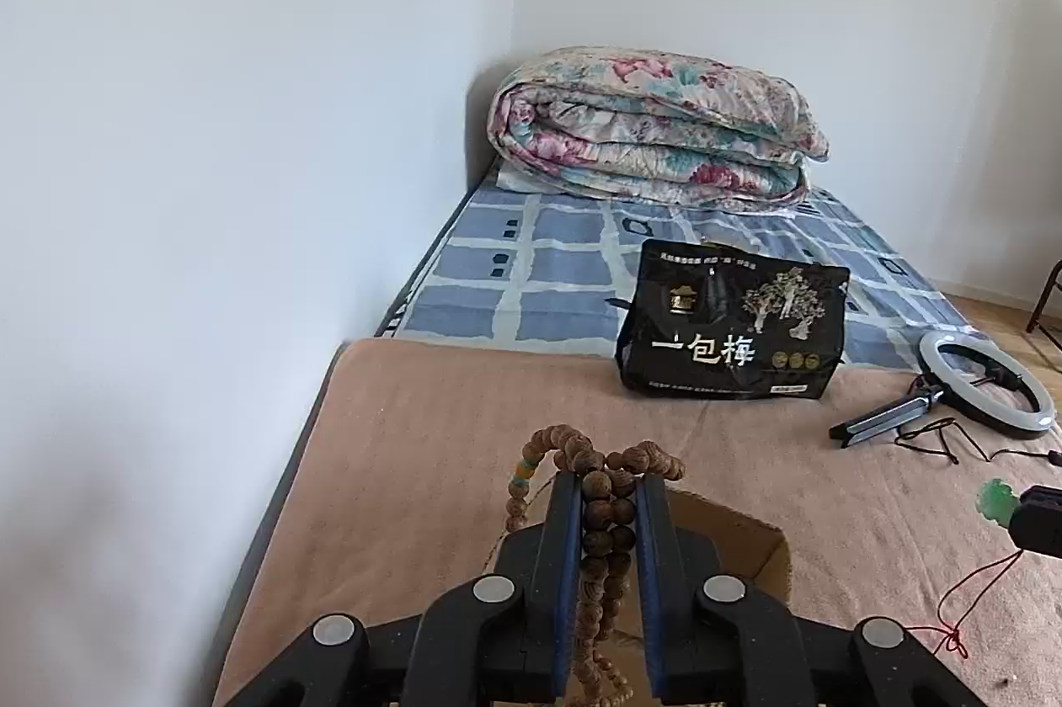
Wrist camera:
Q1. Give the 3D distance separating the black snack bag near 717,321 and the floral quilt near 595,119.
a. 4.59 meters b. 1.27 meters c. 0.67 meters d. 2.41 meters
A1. c

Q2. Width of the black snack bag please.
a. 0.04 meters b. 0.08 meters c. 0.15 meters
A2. c

